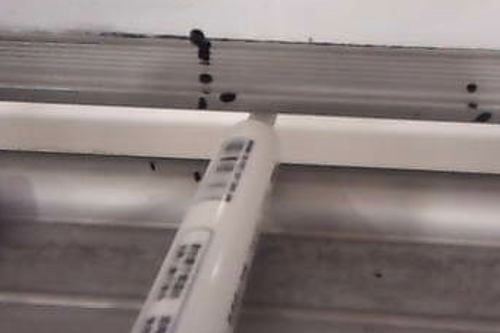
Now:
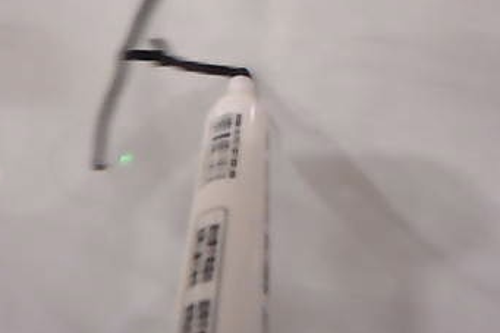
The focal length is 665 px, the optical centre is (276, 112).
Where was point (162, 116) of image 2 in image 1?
out of view
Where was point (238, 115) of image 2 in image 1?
moved
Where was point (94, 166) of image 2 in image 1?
out of view
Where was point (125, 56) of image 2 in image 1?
out of view
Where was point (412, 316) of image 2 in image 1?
out of view
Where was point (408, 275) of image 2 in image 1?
out of view
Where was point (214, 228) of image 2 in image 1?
moved
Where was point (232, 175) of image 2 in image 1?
moved
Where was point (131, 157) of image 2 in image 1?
out of view
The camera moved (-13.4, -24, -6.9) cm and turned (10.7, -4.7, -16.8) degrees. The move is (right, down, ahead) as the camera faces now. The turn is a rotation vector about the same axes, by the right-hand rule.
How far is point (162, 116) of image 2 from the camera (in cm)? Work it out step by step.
In image 1: out of view, so can't triangulate
Depth ≈ 18.4 cm
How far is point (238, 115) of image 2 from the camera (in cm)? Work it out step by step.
In image 1: it moved, so can't triangulate
Depth ≈ 14.4 cm
